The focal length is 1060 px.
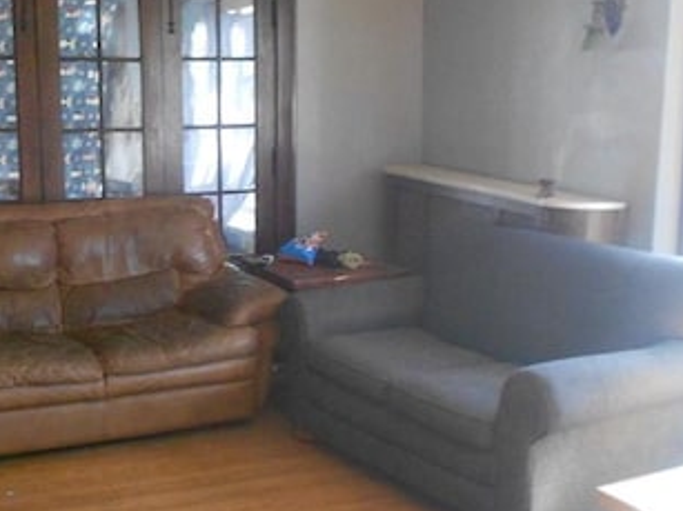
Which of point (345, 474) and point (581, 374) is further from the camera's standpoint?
point (345, 474)

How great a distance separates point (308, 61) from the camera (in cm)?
553

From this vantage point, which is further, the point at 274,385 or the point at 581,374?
the point at 274,385

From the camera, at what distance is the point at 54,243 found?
465 cm

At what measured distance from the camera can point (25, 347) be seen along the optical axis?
409 cm

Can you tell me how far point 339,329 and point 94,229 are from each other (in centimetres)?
125

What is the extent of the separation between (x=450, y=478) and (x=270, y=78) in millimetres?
2629

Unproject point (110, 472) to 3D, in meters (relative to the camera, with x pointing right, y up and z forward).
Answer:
(-0.88, -0.82, 3.97)

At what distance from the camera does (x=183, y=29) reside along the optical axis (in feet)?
17.1

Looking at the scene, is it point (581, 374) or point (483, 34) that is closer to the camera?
point (581, 374)

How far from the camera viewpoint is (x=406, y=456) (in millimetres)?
3729

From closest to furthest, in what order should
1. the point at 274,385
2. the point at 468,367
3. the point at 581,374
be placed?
the point at 581,374 < the point at 468,367 < the point at 274,385

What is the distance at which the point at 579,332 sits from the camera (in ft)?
12.5

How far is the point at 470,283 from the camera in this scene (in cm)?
431

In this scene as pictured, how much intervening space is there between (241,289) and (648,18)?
1.97 metres

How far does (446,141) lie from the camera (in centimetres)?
565

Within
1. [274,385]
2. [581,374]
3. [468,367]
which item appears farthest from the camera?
[274,385]

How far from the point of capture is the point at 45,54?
16.1 ft

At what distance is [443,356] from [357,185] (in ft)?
6.11

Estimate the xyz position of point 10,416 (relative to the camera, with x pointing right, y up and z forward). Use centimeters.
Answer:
(-126, -61, 395)

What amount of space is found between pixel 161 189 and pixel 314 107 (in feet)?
3.06

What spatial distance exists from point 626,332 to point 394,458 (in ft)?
2.95

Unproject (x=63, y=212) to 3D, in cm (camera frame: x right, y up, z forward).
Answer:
(-128, 20, 481)
